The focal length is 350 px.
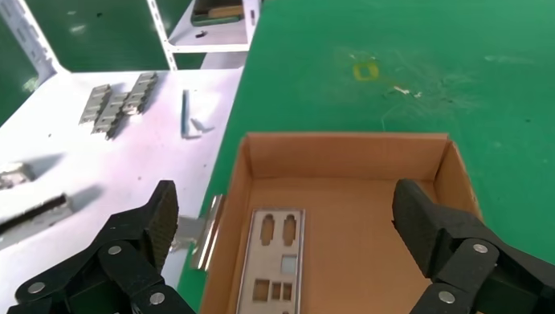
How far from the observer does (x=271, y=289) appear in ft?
0.88

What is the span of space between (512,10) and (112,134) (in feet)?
2.16

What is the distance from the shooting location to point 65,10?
2693mm

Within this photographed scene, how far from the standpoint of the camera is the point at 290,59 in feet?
1.62

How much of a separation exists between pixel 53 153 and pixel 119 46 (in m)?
1.93

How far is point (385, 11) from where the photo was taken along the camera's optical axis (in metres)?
0.57

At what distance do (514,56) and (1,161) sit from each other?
790 millimetres

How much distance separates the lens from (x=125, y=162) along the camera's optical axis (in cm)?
54.4

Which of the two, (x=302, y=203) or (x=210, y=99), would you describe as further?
(x=210, y=99)

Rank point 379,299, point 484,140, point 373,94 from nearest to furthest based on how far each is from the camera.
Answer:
1. point 379,299
2. point 484,140
3. point 373,94

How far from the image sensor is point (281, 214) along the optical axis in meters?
0.31

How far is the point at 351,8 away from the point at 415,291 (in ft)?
1.54

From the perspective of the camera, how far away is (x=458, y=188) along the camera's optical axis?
0.28m

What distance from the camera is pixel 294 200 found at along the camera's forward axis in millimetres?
325

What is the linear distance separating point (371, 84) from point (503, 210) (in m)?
0.20

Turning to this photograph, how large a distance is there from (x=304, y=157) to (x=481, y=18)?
0.40 m

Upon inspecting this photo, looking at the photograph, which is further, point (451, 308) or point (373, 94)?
point (373, 94)

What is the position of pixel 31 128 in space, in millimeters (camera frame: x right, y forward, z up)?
(-457, 625, 54)

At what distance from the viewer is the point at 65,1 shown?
2.64 meters

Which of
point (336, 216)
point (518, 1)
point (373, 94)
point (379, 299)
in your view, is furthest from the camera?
point (518, 1)

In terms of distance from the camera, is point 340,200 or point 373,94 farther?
point 373,94

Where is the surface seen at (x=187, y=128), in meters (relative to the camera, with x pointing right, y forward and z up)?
(-0.153, 0.588, 0.047)

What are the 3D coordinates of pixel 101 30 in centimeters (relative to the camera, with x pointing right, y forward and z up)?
(-125.3, 244.3, 90.3)
